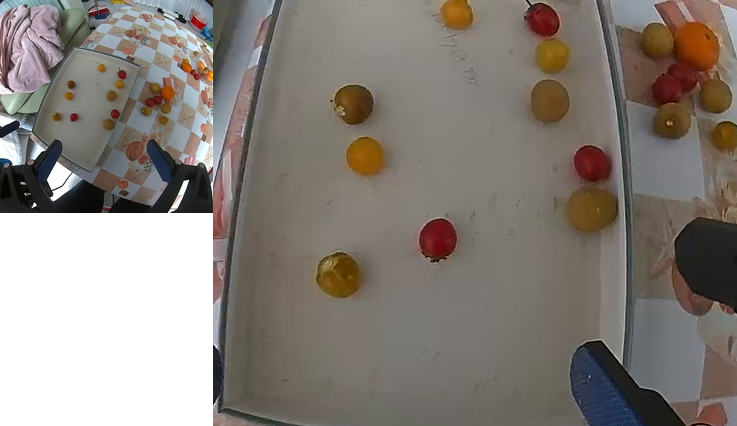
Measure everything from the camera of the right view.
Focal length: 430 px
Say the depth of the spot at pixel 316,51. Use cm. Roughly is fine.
about 25 cm

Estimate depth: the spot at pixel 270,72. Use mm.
about 224 mm

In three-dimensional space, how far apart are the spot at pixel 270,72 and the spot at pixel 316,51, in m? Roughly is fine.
about 0.04 m

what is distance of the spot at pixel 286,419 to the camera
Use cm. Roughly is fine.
about 18 cm

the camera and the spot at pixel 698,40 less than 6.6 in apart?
nope

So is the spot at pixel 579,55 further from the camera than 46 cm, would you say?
nope

